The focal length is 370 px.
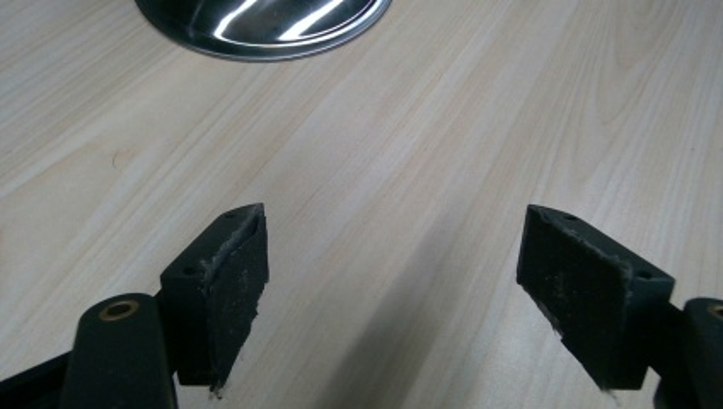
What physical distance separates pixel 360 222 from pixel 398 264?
0.90 inches

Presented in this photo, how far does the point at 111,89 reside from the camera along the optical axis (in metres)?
0.170

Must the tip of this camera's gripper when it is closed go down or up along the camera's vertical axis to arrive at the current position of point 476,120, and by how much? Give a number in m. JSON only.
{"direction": "up", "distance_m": 0.048}

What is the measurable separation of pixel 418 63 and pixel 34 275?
0.186m

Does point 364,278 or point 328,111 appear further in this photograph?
point 328,111

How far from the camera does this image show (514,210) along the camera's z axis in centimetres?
15.7

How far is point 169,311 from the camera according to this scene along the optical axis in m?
0.065

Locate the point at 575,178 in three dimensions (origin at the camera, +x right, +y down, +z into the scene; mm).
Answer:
(96, -12, 166)

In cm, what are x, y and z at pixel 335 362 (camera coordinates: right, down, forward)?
(-0.9, 5.4, 12.7)

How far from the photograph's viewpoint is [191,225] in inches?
5.70

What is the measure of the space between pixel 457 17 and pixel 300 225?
0.491 ft

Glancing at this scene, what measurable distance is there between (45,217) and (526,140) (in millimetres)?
205

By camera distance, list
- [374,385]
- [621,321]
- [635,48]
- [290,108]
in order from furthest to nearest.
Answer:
[635,48] → [290,108] → [374,385] → [621,321]

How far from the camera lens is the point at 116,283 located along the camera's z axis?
133mm

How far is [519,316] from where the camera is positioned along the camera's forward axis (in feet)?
0.453

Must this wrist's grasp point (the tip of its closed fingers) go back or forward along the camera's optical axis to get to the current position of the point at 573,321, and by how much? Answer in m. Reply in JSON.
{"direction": "back", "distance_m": 0.037}

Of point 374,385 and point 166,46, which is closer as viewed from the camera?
point 374,385

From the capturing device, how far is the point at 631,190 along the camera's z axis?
16.5 centimetres

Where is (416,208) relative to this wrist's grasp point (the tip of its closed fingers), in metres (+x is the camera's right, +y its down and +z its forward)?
(0.013, -0.006, 0.041)

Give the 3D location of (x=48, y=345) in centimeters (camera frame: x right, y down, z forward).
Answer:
(-10.5, 4.7, 12.3)

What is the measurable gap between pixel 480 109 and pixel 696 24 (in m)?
0.156

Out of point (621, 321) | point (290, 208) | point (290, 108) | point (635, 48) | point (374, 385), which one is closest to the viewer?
point (621, 321)

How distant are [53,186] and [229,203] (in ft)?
0.232

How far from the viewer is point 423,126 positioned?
17.3 cm

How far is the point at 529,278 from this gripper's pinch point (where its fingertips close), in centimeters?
4.1

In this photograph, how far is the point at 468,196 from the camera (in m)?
0.158

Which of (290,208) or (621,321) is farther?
(290,208)
